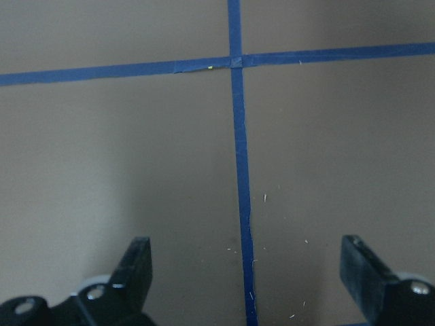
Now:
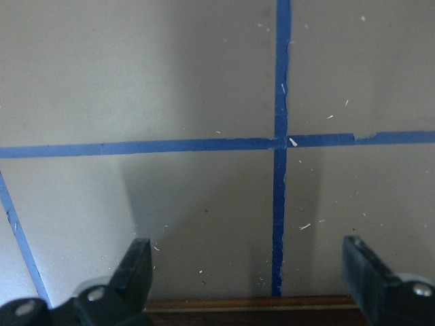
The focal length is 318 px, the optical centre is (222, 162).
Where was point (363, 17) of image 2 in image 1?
[306, 240]
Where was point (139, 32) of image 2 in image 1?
hidden
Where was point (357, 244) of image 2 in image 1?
on the gripper
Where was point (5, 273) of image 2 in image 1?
out of view
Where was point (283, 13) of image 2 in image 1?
[246, 239]
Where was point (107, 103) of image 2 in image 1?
hidden
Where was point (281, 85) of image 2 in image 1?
[249, 291]
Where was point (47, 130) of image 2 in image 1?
out of view
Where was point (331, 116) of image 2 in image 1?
[293, 314]
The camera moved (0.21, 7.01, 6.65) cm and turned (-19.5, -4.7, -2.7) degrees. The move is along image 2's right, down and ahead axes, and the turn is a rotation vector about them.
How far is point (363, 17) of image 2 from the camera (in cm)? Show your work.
Match in image 1: (306, 240)
Lens distortion: small
Corrected for the turn = (306, 240) rotated by (19.5, 4.7, 2.7) degrees = (331, 135)
Disparity in y = 135 - 17 = 118 px
Pixels from centre = 135 - 162 = -27 px
Depth = (focal length × move down - pixels from centre × move ahead) / disparity = (318 × 7.01 - (-27) × 6.65) / 118 = (2229.18 - (-179.55)) / 118 = 2408.73 / 118 = 20.4 cm
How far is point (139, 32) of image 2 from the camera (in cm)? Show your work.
Match in image 1: hidden, so can't triangulate
Estimated depth ≈ 21.5 cm
